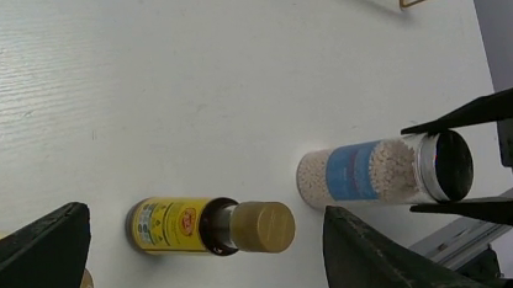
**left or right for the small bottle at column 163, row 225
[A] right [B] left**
B

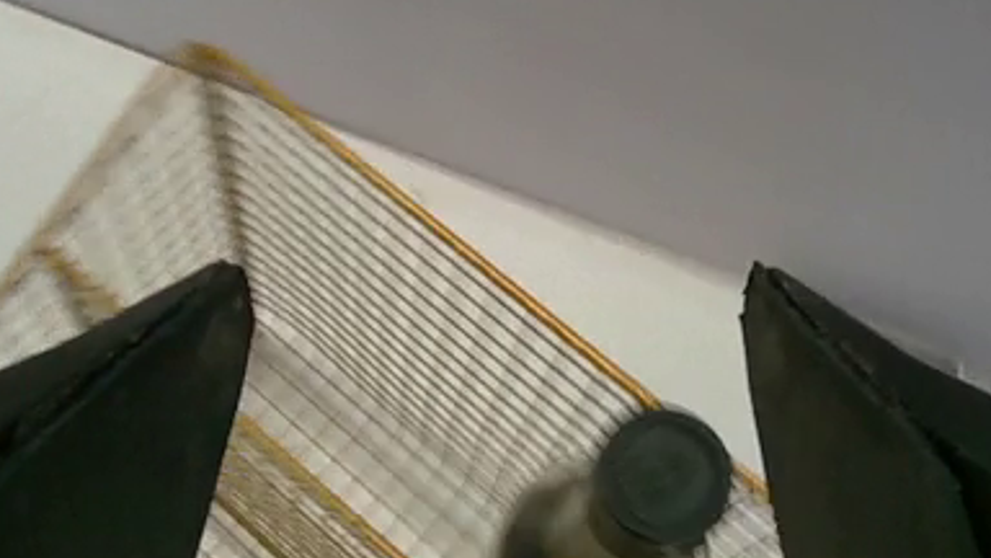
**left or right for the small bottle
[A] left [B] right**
B

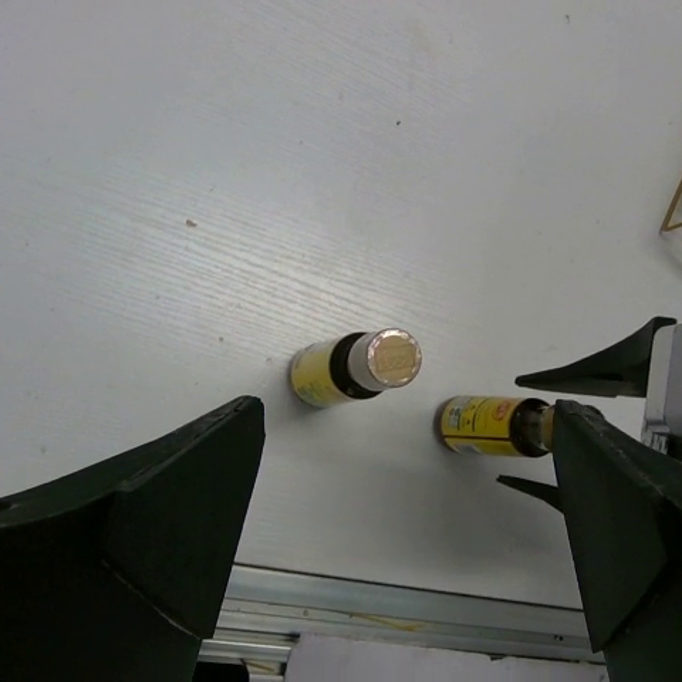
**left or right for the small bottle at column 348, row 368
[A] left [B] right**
A

